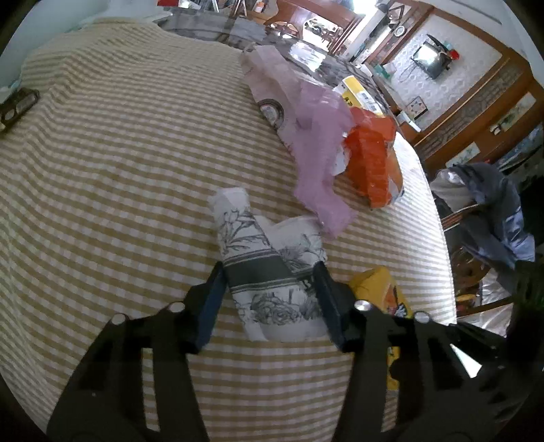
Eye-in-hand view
1. Which would the camera see as farther away: the flattened white paper cup near (269, 268) or the yellow drink carton near (377, 289)?
The yellow drink carton
2. How far does the camera sit from the orange snack bag near (374, 166)?
About 0.18 m
3. What depth does the camera see the pink plastic wrapper near (313, 142) at?
About 0.15 m
4. How far away does point (375, 242) sit from the point where this was shot?
About 0.20 m
5. How far away from the viewer does point (320, 342) sit?
About 0.13 m
6. I'd like the distance from the camera to point (349, 171).
About 0.22 m
7. Estimate the camera's range to point (305, 142).
About 0.15 m
